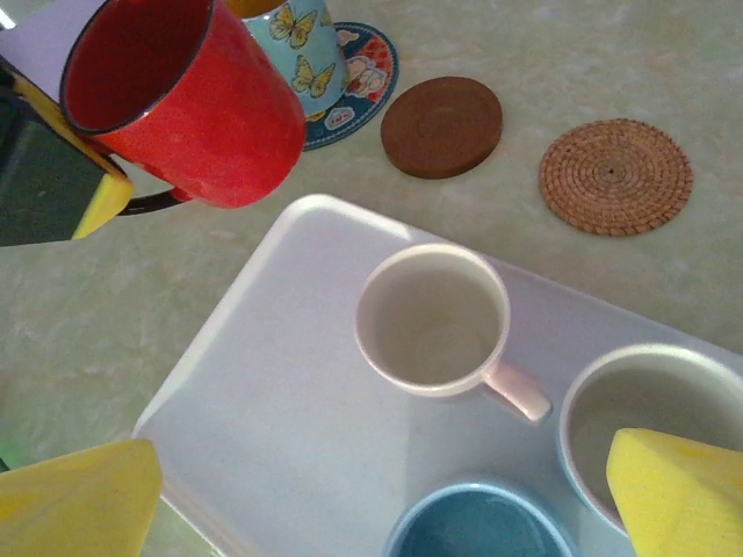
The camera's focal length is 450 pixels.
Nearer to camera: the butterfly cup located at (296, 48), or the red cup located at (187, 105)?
red cup
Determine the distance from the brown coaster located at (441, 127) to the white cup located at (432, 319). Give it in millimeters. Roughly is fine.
187
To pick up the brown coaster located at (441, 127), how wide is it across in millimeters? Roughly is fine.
109
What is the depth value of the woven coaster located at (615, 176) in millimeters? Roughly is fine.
346
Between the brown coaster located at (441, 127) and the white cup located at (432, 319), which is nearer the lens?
white cup
